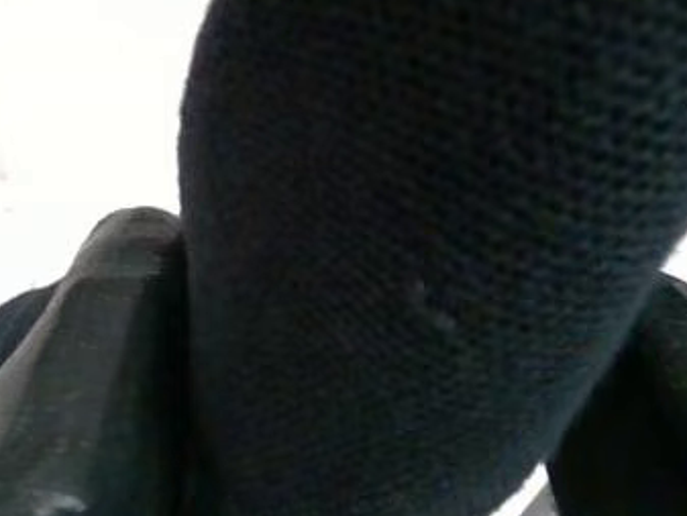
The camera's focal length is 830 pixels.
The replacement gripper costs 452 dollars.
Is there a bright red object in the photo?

No, nothing bright red.

distance from camera to the surface at (25, 245)? Reply in plain English.

781 millimeters or so.

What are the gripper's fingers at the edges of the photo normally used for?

They are used for grasping and holding things.

So how far away from us is the cloth at (457, 184) in this picture? Reply in plain English.

It's 52 millimeters away.

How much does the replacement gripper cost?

The replacement gripper costs 452 dollars.

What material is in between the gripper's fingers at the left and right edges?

Fabric

what is distance between the cloth at (457, 184) and the surface at (25, 368)
Reply in plain English.

I get 35 millimeters.

